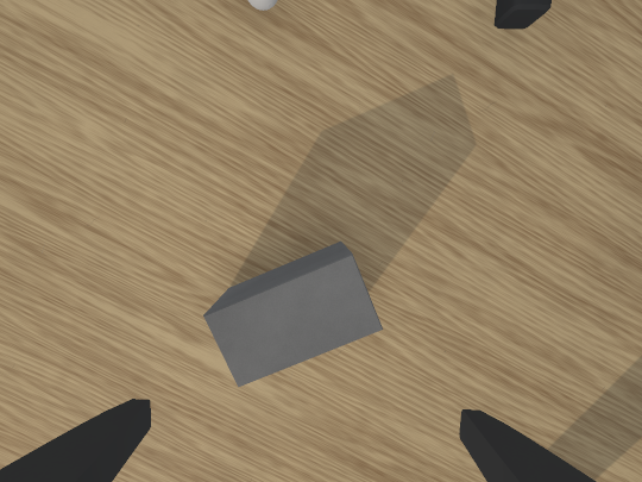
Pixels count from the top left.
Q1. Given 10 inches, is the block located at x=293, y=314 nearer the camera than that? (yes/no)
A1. Yes

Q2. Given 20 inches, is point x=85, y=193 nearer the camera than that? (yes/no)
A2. Yes

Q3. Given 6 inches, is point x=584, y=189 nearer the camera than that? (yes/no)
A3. No

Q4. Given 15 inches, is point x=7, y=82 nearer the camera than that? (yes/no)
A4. Yes

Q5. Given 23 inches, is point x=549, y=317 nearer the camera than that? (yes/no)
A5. Yes

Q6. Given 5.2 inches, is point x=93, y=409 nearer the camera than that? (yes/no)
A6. No

